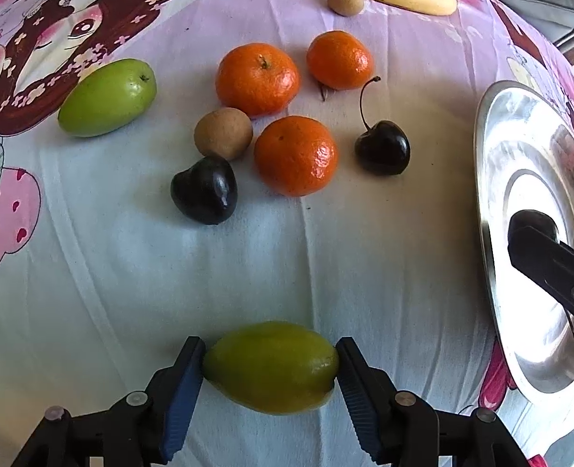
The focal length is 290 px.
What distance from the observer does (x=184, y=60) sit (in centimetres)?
14.0

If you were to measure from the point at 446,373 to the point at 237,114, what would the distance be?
16.8 cm

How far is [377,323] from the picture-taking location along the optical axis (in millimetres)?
128

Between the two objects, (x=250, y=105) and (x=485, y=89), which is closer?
(x=250, y=105)

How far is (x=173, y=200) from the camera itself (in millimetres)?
118

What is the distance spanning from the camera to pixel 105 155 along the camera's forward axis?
12.6 cm

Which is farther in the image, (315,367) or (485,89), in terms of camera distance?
(485,89)

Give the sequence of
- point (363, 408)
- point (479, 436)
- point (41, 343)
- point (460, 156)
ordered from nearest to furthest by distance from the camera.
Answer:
1. point (479, 436)
2. point (363, 408)
3. point (41, 343)
4. point (460, 156)

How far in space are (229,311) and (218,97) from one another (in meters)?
0.108

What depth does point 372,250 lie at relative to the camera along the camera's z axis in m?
0.135

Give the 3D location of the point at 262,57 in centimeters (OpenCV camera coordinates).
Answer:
(-1.0, -8.1, 11.4)

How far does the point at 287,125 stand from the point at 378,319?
0.318ft

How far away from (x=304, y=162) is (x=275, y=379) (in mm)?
82

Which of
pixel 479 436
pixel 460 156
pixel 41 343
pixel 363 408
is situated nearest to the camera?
pixel 479 436

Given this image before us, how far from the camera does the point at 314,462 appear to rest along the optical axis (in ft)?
0.366

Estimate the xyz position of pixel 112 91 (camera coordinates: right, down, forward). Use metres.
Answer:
(-0.081, -0.071, 0.108)

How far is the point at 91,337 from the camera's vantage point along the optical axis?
109 millimetres

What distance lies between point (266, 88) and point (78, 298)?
132 millimetres

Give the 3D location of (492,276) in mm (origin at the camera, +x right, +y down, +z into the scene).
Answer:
(98, 16, 110)

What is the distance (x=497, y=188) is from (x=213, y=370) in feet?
0.656

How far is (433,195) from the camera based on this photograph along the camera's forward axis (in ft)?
0.478

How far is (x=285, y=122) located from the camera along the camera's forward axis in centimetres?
11.9

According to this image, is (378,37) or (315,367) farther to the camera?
(378,37)
